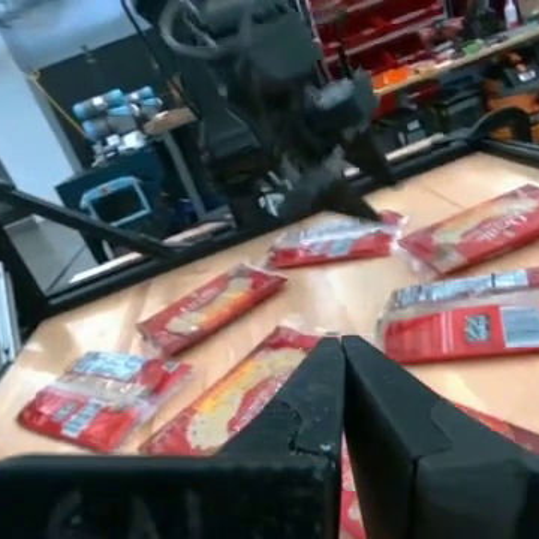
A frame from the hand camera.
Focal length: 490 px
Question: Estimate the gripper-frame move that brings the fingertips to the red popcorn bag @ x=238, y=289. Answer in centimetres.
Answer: 6.8 to the left, then 15.2 down, then 40.6 forward

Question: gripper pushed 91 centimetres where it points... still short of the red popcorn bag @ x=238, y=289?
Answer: Nope.

